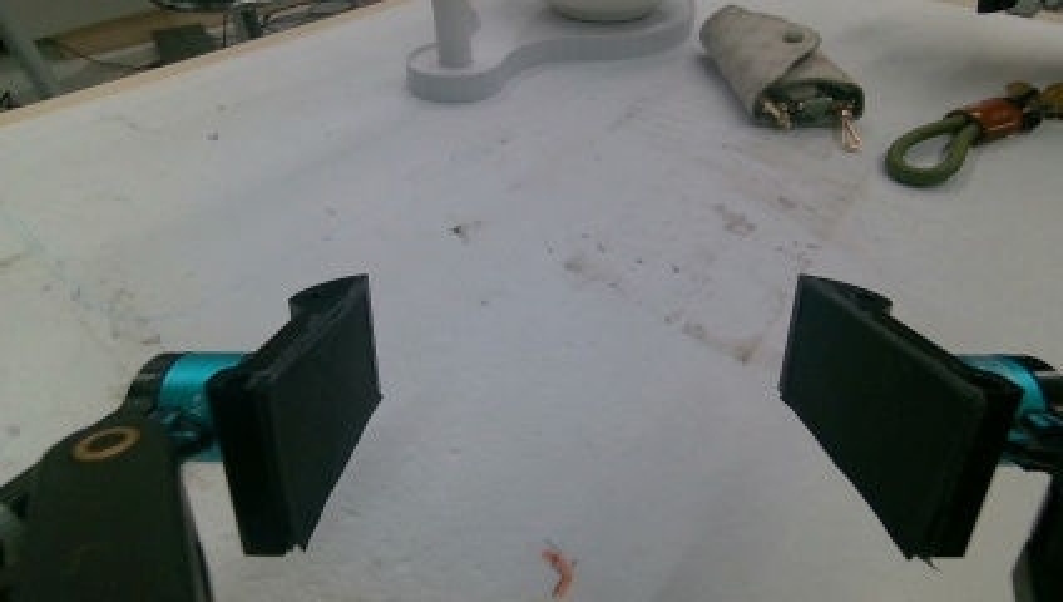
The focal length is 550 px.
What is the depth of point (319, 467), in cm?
8.0
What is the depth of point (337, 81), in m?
0.327
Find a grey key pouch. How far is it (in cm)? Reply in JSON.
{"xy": [795, 91], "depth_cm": 28.3}
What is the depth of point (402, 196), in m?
0.241
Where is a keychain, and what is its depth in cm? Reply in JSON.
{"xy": [999, 119], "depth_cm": 27.7}
